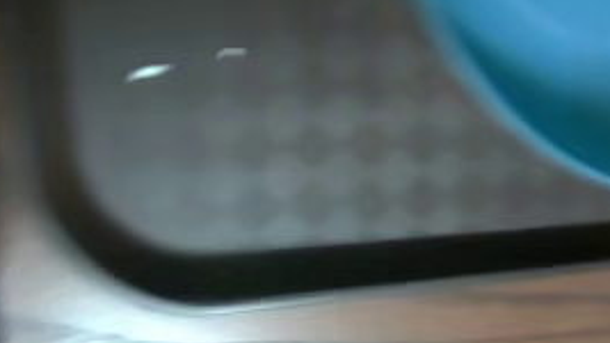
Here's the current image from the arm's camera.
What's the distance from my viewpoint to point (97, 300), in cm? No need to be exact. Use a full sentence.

From the viewpoint of this photo, point (97, 300) is 22 cm away.

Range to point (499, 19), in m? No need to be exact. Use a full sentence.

Looking through the camera, point (499, 19) is about 0.23 m away.

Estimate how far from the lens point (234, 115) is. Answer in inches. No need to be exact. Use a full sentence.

The distance between the lens and point (234, 115) is 9 in.

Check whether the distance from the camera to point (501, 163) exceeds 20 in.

nope

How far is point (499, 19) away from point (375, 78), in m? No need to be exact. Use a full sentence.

Between point (499, 19) and point (375, 78), the distance is 0.04 m.

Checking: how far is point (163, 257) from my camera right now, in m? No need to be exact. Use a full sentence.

The z-distance from the camera to point (163, 257) is 0.22 m.

